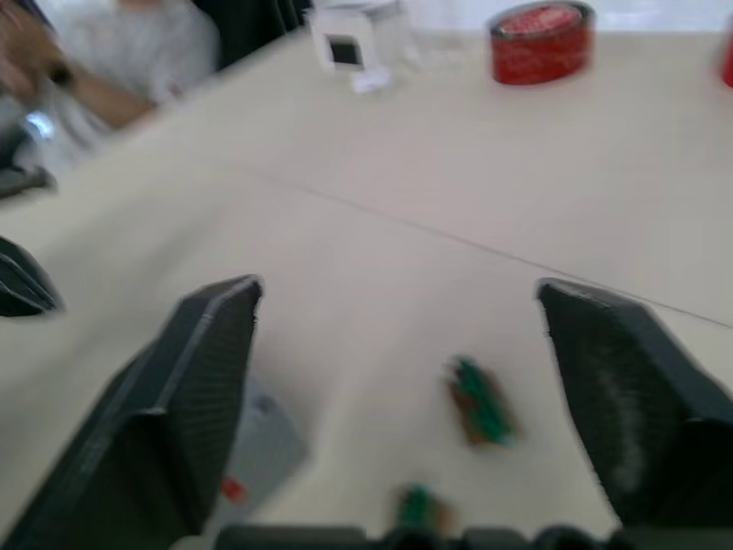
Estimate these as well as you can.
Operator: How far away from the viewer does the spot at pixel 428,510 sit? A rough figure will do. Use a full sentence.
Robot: From the viewpoint of this photo, the spot at pixel 428,510 is 20 cm away.
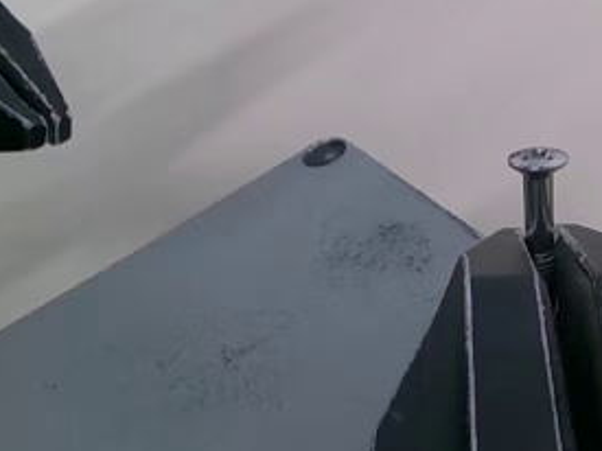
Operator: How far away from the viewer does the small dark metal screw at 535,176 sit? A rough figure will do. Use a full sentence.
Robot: From the viewpoint of this photo, the small dark metal screw at 535,176 is 10 cm away.
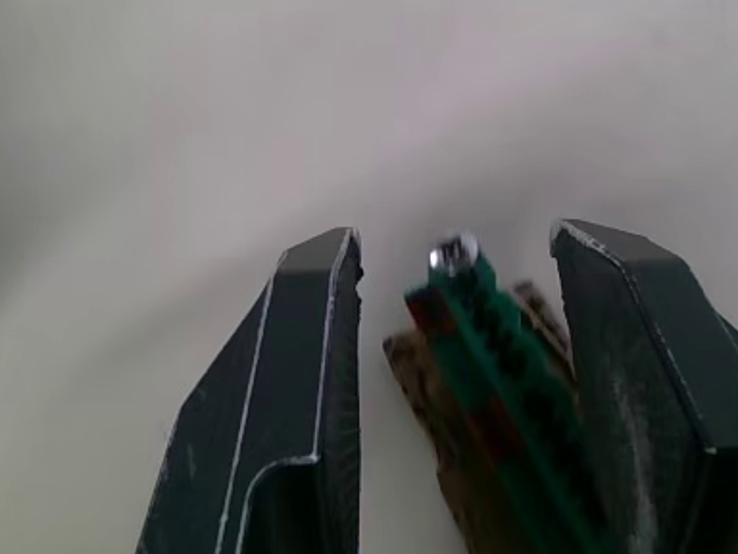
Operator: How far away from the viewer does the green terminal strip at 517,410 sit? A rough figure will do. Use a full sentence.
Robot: From the viewpoint of this photo, the green terminal strip at 517,410 is 10 cm away.
